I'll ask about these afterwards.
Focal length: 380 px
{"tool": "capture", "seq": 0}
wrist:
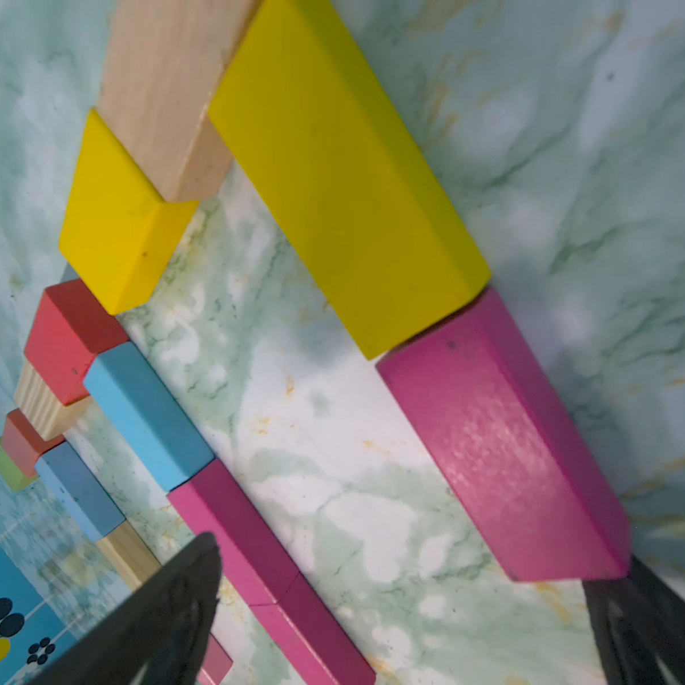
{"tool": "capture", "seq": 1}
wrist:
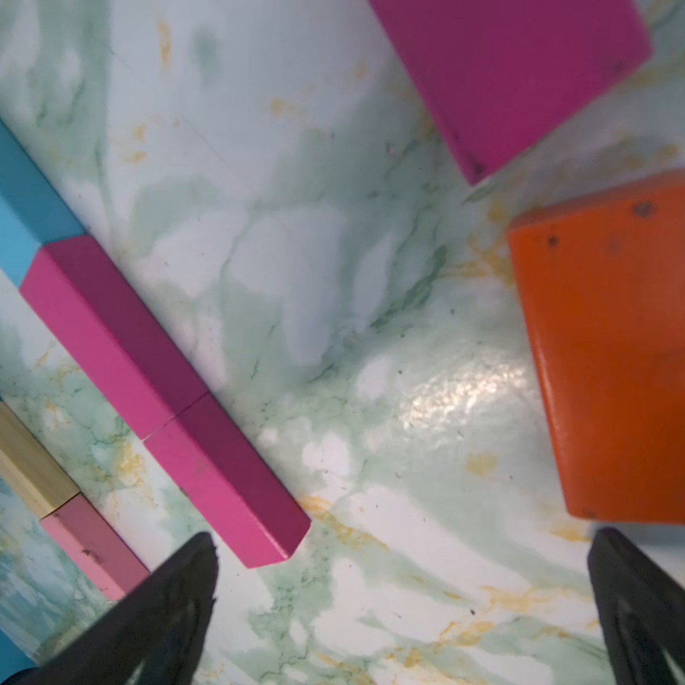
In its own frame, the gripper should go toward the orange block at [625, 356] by 3.9 centimeters right and 5.5 centimeters up.
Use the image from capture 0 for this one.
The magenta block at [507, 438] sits 4.2 centimeters from the gripper's fingertips.
